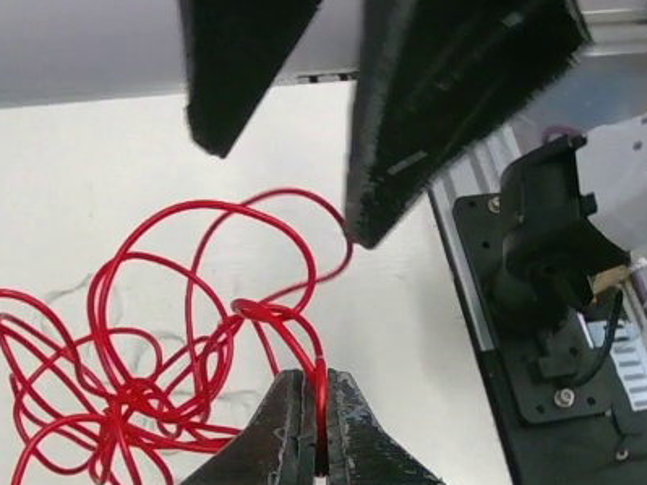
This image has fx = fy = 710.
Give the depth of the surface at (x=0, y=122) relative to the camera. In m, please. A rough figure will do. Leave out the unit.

0.61

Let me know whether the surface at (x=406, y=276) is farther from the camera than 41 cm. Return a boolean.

True

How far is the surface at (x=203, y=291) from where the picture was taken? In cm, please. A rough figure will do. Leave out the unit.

53

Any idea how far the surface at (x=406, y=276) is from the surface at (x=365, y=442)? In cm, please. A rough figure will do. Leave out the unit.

46

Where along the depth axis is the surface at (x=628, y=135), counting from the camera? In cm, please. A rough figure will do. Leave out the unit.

39

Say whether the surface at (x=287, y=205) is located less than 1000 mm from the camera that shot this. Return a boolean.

True

